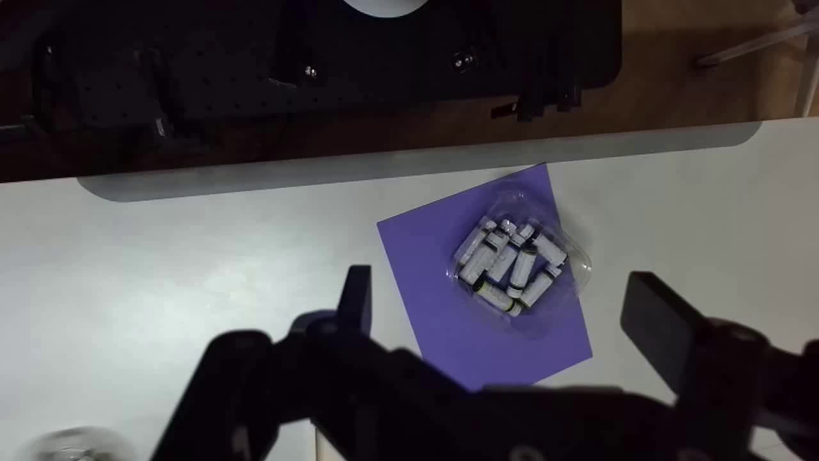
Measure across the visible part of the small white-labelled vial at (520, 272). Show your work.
Physical span ≈ 8.1 cm
Endpoints: (511, 297), (531, 244)
Span in pixels = √((531 − 511)² + (297 − 244)²) = 57 px
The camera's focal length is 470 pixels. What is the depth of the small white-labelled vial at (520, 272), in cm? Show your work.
Distance from the camera = focal length × physical span / span in pixels = 470 × 8.1 / 57 = 66.8 cm
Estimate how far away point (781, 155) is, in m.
0.769
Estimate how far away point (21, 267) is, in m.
0.562
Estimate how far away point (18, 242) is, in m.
0.557
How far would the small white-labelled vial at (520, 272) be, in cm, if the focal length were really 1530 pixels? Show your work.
Distance from the camera = focal length × physical span / span in pixels = 1530 × 8.1 / 57 = 217.4 cm
